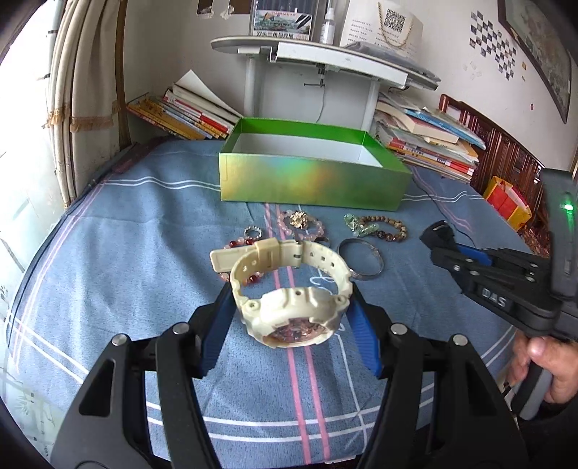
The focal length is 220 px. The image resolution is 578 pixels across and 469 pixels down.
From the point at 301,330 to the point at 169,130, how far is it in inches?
21.22

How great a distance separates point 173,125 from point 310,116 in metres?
0.399

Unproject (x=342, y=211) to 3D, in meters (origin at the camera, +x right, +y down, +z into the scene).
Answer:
(0.078, -0.026, 0.317)

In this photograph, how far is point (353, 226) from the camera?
0.923 feet

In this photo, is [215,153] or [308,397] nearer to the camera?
[308,397]

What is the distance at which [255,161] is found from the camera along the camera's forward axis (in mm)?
264

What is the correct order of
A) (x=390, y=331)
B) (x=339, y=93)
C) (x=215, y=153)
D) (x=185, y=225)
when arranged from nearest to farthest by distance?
(x=390, y=331) → (x=185, y=225) → (x=215, y=153) → (x=339, y=93)

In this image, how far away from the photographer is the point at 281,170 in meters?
0.276

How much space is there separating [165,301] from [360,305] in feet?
0.565

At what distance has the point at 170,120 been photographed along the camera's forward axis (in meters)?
0.431

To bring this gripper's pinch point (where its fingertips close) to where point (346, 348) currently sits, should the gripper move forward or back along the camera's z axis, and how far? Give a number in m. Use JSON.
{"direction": "forward", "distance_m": 0.035}

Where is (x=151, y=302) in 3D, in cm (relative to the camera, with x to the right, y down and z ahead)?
(-12.9, 6.9, 17.1)

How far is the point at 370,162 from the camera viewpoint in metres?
0.418

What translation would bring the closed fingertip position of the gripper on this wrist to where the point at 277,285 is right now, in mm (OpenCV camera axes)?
(-10, 20, 79)

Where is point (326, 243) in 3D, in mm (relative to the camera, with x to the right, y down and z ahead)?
(45, 17, 262)

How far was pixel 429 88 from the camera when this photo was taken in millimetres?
343

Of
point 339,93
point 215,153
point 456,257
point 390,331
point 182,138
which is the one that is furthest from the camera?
point 339,93

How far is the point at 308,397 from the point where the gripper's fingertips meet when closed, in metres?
0.093

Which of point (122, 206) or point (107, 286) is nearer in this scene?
point (107, 286)

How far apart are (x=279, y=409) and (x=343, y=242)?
194 millimetres

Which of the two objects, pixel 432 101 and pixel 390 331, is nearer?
pixel 390 331

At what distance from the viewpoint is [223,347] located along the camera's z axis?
0.154 meters

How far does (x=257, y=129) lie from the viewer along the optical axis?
0.424m

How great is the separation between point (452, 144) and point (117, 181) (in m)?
0.772

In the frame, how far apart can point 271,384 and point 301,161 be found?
24.2 centimetres

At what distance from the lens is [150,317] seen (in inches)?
6.29

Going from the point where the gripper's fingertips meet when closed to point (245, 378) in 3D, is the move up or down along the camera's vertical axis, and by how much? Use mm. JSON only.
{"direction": "down", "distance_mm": 79}
